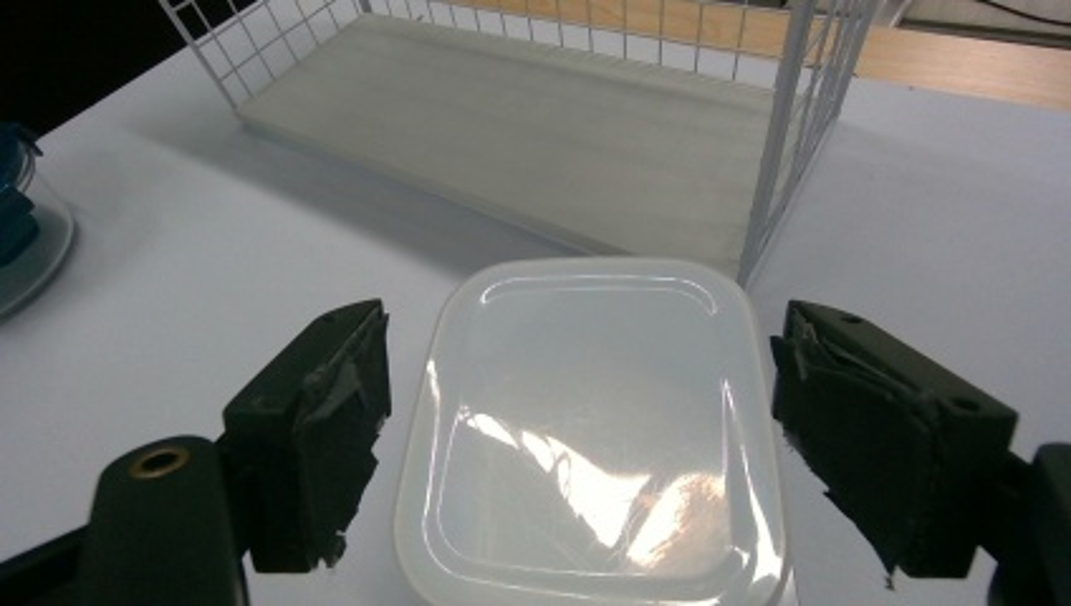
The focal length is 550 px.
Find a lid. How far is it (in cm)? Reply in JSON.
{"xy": [589, 496], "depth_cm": 16.0}
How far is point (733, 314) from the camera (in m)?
0.186
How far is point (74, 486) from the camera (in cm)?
26.4
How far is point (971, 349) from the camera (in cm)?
23.6
